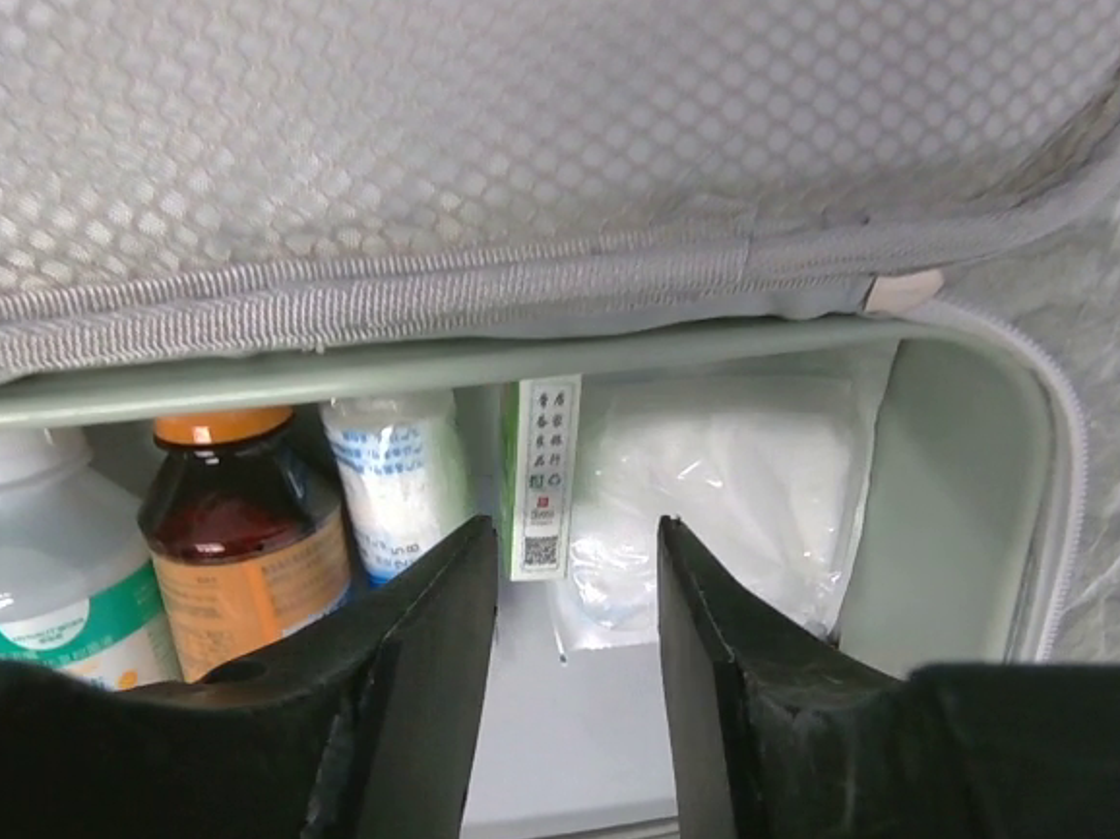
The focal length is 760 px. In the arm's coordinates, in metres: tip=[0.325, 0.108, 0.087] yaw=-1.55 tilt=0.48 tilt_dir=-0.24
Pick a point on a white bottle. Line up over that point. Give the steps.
White bottle: at (64, 597)
Where the gripper would land: (566, 483)
Offset right in the image ≈ -0.110 m
Offset up in the image ≈ -0.020 m
Image right, in the arm's axes = (cos(yaw), sin(yaw)) = (cos(-1.55), sin(-1.55)) = (0.021, -1.000)
Image up, in the arm's axes = (-sin(yaw), cos(yaw)) = (1.000, 0.021)
Move = offset right × image right + offset up × image up = -0.110 × (0.021, -1.000) + (-0.020) × (1.000, 0.021) = (-0.022, 0.110) m
New position = tip + move = (0.325, 0.108) + (-0.022, 0.110) = (0.303, 0.218) m
Length of the move = √((-0.022)² + 0.110²) = 0.112 m
Lined up already (within 0.02 m)? 0.112 ≥ 0.02, so no
